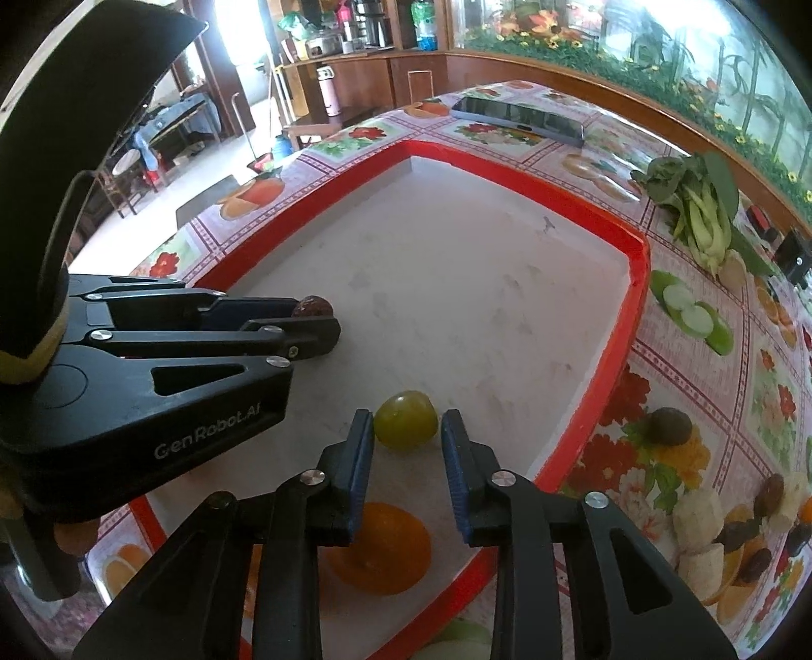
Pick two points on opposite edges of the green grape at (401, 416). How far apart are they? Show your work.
Real size: about 2.2 cm
Endpoints: (391, 397), (418, 447)
Apparent size = sqrt((418 - 391)^2 + (447 - 397)^2) = 57 px
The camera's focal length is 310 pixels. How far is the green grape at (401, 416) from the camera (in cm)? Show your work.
Depth = focal length * real size / apparent size = 310 * 2.2 / 57 = 12.0 cm
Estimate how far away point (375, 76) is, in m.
0.991
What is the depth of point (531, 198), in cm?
18.4
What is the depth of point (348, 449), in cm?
9.1
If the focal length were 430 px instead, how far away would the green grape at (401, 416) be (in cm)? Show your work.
Depth = focal length * real size / apparent size = 430 * 2.2 / 57 = 16.6 cm
